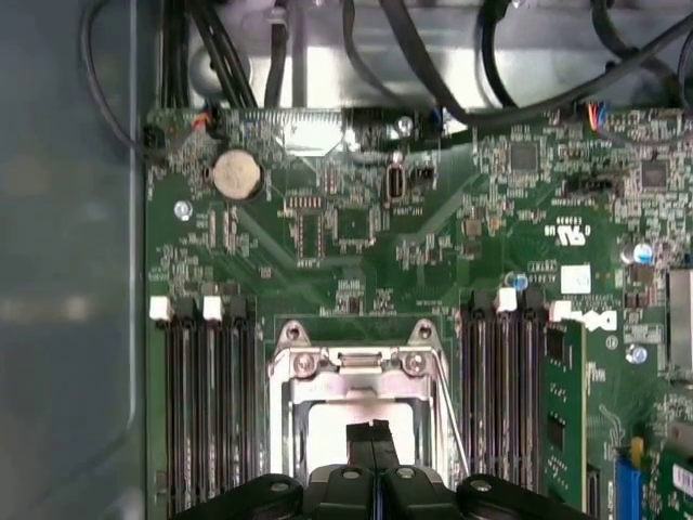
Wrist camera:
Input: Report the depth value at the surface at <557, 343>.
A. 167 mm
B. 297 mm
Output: A
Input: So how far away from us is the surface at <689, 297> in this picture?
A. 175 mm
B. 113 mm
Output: A
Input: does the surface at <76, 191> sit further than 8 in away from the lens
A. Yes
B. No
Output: B
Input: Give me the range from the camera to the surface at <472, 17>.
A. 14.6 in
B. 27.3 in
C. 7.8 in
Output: C
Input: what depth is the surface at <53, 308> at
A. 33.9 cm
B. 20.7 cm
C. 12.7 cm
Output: C
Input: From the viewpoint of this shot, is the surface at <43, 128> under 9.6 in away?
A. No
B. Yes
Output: B
